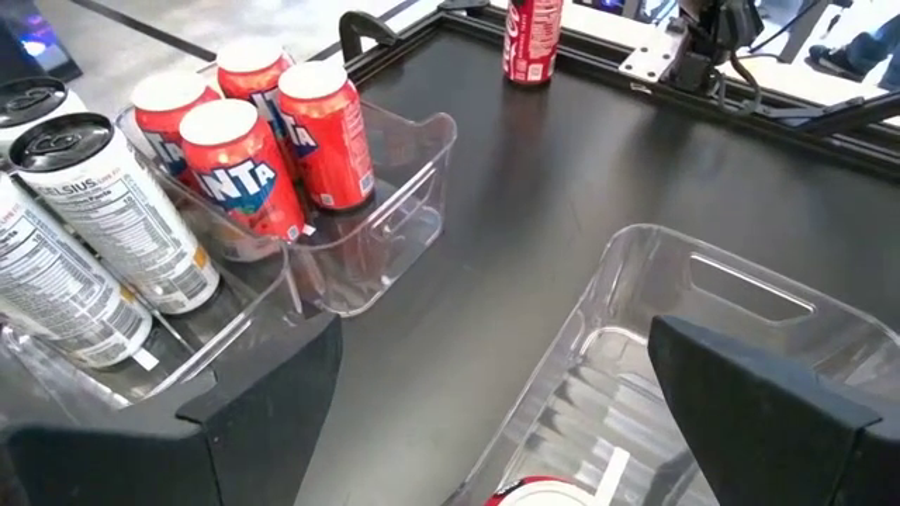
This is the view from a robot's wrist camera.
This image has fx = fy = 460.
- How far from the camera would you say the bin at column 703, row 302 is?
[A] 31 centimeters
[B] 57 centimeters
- A
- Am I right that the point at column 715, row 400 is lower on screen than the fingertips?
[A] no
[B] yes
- B
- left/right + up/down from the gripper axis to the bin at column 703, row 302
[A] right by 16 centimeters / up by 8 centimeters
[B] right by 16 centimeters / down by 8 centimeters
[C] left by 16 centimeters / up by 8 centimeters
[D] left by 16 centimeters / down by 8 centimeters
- B
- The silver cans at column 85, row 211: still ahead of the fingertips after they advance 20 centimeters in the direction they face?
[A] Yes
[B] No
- B
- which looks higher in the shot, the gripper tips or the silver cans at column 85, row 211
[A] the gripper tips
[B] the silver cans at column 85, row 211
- B
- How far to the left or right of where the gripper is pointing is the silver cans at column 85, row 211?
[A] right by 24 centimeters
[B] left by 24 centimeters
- B
